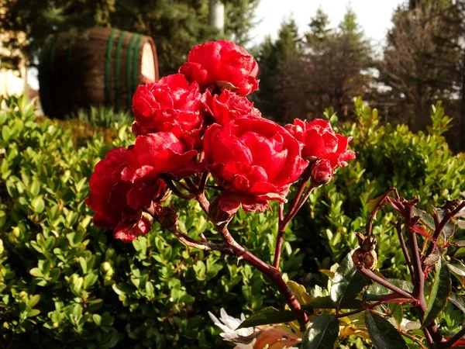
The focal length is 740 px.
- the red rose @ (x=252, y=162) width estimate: 0.06 m
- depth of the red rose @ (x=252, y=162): 0.47 m
